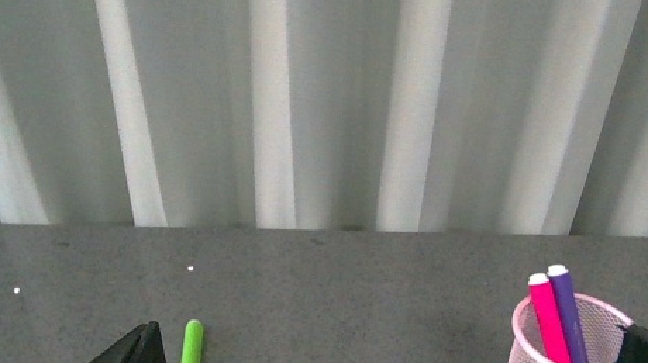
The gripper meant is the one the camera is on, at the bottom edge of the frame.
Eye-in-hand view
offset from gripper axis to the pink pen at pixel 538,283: Right 5.0 inches, down 5.8 inches.
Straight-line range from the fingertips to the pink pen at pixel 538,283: 11.7 inches.
